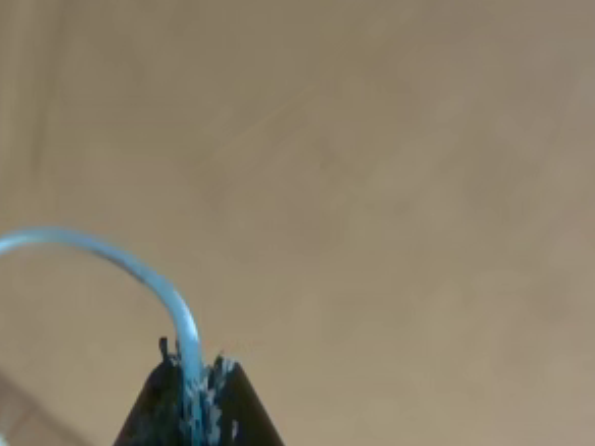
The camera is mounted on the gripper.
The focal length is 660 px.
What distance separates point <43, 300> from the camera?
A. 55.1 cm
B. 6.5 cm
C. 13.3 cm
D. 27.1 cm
D

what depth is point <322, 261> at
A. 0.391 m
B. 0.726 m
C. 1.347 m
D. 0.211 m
D

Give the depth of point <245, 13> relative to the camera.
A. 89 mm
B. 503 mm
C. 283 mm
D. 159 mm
D

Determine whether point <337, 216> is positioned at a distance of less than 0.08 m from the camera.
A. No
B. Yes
A

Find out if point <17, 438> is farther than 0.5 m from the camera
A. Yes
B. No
B

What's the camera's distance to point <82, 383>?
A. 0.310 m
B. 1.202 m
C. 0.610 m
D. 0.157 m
A

